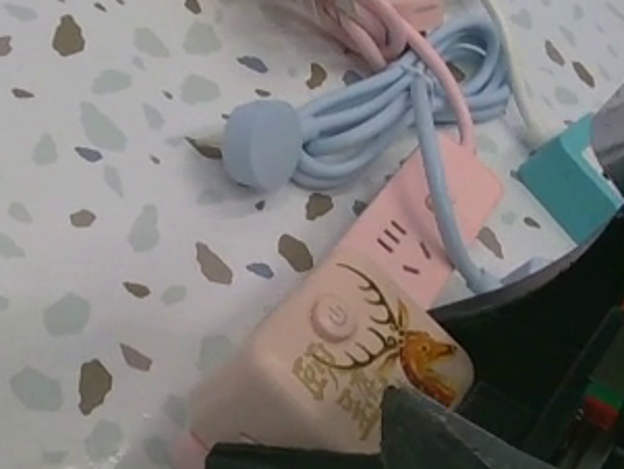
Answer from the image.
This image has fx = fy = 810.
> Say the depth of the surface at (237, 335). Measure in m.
0.312 m.
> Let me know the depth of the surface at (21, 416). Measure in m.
0.255 m.
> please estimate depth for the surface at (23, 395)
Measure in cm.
25.9 cm.
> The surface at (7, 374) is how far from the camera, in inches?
10.2 in.
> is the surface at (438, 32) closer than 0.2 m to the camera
No.
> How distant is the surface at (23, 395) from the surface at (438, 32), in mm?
290 mm.
